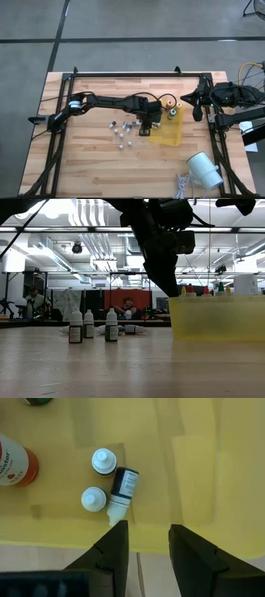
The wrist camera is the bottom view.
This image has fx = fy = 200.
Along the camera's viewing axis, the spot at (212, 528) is 18 centimeters out.
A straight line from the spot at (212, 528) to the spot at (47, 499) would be 15 centimeters long.
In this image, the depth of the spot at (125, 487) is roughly 16 centimeters.
